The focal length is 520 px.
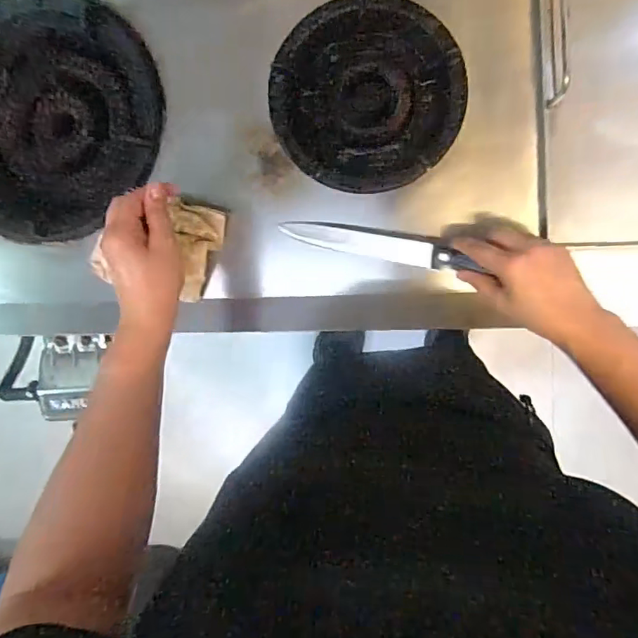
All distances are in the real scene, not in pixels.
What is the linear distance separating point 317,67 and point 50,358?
47.8 centimetres

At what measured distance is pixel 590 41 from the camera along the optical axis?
1.683 ft

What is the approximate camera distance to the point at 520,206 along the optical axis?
1.805ft

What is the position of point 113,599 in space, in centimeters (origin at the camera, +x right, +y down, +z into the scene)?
(-14.7, 19.9, 41.0)

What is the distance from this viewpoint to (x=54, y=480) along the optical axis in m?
0.406

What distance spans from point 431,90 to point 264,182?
8.18 inches

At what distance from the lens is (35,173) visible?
0.631 meters

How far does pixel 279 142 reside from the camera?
55.9cm

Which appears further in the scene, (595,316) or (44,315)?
(44,315)

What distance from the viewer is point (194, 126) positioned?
0.618 metres

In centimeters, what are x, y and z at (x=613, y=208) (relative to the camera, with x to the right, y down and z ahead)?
(31.9, -12.1, 54.0)

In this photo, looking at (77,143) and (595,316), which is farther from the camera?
(77,143)

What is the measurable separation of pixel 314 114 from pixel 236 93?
0.534ft

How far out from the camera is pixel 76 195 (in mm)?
630

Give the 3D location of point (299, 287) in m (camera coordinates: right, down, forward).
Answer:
(-0.027, -0.050, 0.769)

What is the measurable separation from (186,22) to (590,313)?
0.602 meters

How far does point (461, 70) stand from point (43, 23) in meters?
0.485

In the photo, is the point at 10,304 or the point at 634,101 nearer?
the point at 634,101

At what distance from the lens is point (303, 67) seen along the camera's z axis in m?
0.540

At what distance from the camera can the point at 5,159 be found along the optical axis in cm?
62.7

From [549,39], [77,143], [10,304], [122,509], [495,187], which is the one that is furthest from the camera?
[10,304]

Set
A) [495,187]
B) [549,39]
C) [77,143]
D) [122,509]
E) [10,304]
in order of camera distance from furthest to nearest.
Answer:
[10,304]
[77,143]
[495,187]
[549,39]
[122,509]

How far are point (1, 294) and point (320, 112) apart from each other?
1469 millimetres
